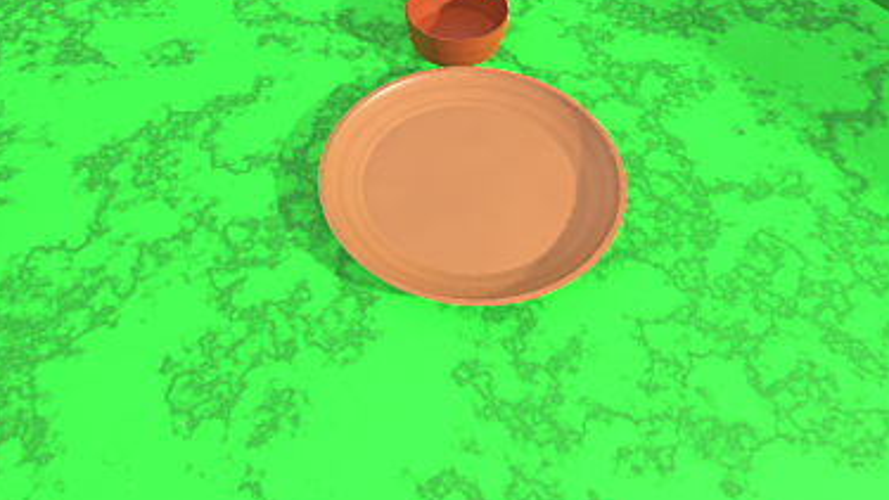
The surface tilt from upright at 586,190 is 71°.
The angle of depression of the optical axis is 57°.
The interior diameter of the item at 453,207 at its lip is 7in.
